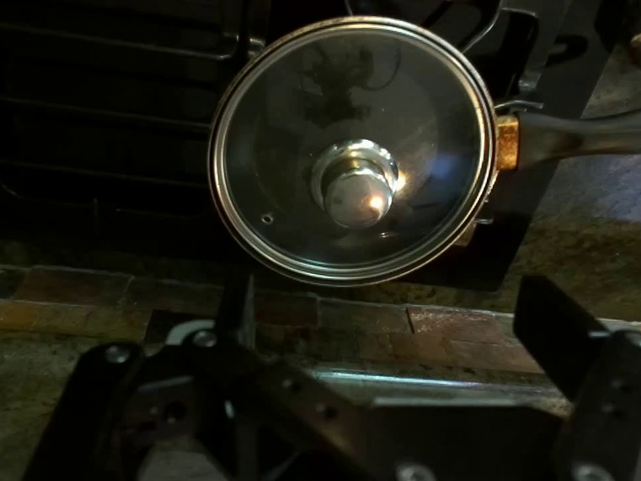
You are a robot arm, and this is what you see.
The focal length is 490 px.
Q: how wide the shiny silver knob seen at (x=353, y=179) is?
A: 2.2 inches.
Q: What distance separates the lid from the camera?
A: 12.6 inches.
Q: Distance of the shiny silver knob seen at (x=353, y=179) from the lens?
A: 11.9 inches.
